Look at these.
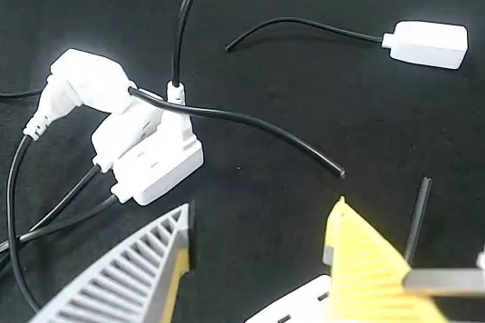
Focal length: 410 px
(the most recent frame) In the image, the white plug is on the left.
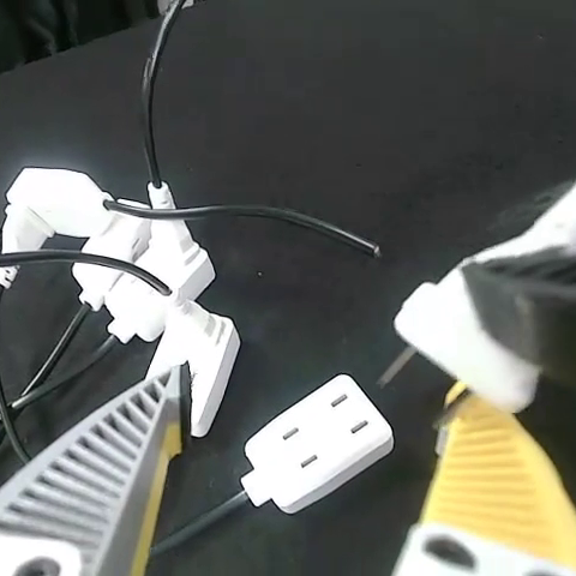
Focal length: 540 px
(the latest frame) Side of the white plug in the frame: right.
